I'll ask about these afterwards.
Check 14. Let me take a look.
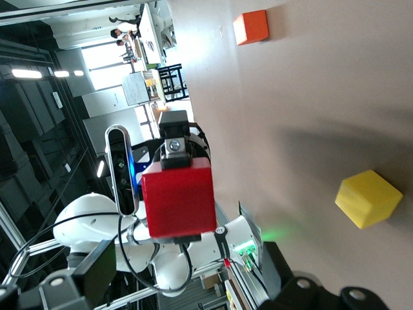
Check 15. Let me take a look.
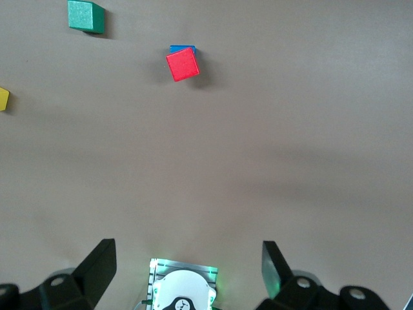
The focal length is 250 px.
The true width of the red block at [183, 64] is 2 inches.
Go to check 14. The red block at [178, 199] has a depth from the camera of 10 inches.
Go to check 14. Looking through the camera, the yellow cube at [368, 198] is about 12 inches away.
